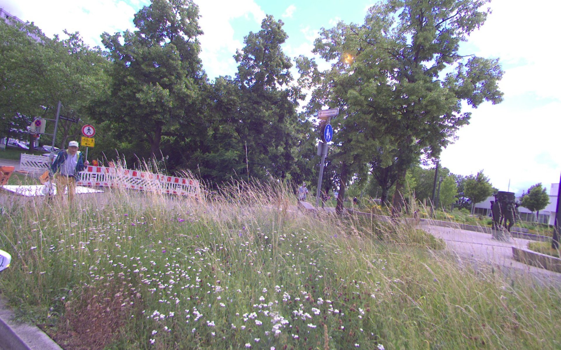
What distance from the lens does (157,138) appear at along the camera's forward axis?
18470 mm

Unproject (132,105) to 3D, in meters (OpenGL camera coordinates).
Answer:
(-8.09, 4.03, -15.65)

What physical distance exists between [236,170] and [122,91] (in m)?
7.40

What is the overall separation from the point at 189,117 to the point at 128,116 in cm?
390

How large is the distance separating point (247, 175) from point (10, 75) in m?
31.8

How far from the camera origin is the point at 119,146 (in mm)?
20212

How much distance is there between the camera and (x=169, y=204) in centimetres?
499

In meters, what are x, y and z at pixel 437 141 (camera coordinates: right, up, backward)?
(6.74, 1.74, -12.50)

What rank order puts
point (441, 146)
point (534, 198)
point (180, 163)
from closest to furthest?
point (441, 146) < point (180, 163) < point (534, 198)

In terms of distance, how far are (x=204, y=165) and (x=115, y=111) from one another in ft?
17.9

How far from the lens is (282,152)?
67.0ft

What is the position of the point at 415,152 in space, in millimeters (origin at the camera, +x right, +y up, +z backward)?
(5473, 1196, -11836)

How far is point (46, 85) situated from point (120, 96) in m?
19.0

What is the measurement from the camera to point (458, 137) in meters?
24.4

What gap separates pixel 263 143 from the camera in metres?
19.1

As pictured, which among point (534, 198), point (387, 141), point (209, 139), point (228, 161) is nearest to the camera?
point (387, 141)

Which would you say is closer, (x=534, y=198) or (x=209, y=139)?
(x=209, y=139)

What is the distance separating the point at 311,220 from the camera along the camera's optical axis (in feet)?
19.0

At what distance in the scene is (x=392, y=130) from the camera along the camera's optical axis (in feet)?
40.1

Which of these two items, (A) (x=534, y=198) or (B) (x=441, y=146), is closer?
(B) (x=441, y=146)

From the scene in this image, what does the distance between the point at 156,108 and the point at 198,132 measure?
9.87ft

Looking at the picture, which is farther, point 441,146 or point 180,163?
point 180,163

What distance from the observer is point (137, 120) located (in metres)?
15.8
